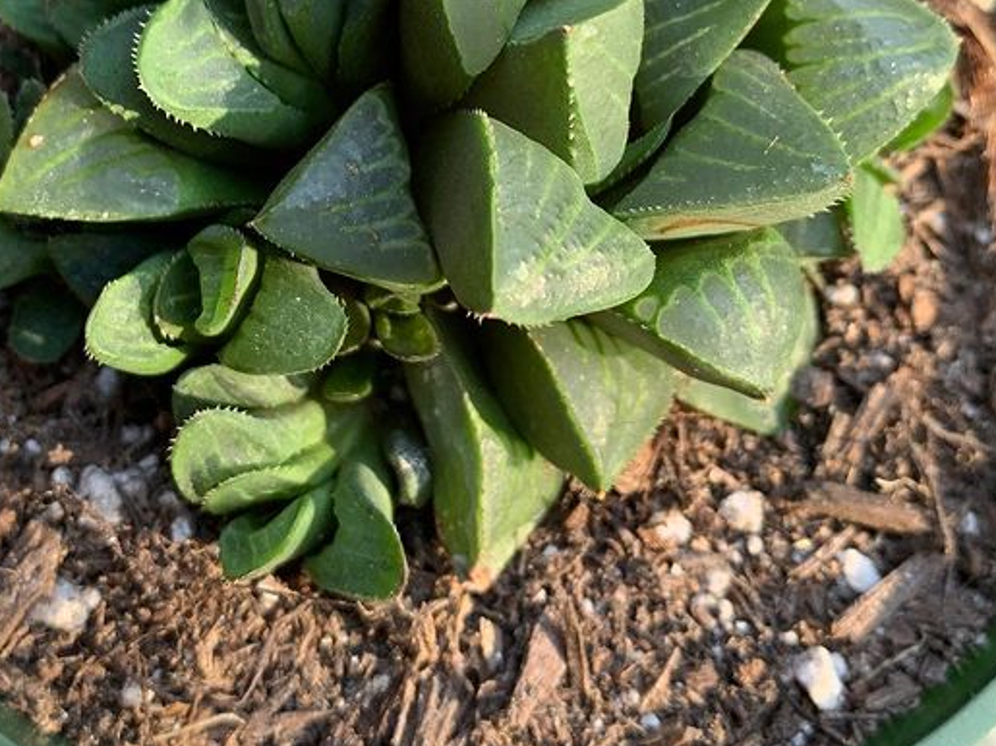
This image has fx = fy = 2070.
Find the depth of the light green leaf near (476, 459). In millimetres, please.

169 mm.

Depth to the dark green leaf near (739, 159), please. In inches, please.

6 in.

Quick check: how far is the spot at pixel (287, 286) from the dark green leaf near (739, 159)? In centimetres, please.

4 cm.

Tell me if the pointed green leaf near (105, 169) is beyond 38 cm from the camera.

No.

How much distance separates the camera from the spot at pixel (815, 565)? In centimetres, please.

18 cm.

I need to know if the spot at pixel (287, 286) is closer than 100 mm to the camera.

No.

